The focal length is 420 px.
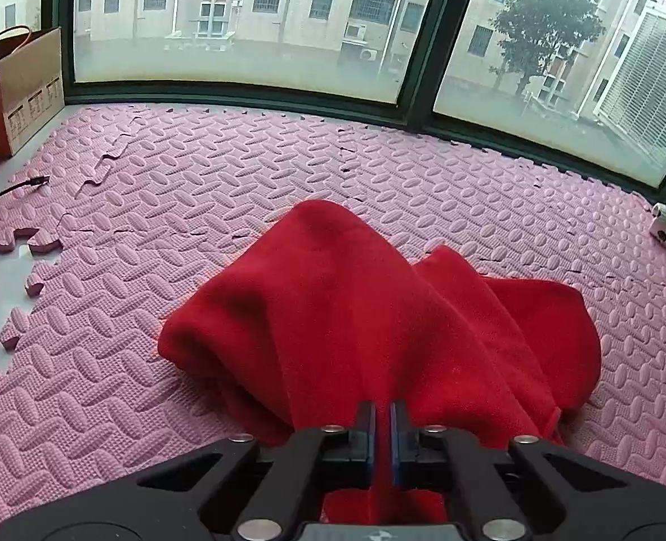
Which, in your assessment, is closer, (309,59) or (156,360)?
(156,360)

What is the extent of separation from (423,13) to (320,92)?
0.204m

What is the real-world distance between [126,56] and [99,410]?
0.586m

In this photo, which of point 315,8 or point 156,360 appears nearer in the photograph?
point 156,360

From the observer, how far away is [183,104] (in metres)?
0.566

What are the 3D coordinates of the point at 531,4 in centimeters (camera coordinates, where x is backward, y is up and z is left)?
(-50.1, 42.6, -28.9)

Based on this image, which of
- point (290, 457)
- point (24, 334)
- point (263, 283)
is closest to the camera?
point (290, 457)

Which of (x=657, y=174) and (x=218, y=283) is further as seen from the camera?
(x=657, y=174)

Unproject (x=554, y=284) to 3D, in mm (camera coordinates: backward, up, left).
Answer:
(-296, -8, -173)

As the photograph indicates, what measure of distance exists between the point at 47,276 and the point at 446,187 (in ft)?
1.438

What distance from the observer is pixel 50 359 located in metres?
0.240

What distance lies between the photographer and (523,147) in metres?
0.651

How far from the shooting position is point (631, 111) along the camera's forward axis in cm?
60.6

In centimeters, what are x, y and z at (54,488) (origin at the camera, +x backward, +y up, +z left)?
(-17.8, -11.8, 16.6)

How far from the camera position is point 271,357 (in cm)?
21.7

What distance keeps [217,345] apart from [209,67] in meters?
0.538

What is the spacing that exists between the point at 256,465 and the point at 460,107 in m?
0.676

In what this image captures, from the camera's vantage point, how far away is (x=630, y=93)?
581 millimetres

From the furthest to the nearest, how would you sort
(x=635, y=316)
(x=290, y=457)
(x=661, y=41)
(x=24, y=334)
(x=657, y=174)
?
(x=657, y=174)
(x=661, y=41)
(x=635, y=316)
(x=24, y=334)
(x=290, y=457)

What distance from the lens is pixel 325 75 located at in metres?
0.610

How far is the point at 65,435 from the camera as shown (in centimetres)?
20.5

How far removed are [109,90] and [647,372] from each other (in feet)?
2.702

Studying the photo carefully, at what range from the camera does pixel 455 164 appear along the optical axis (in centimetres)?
54.5
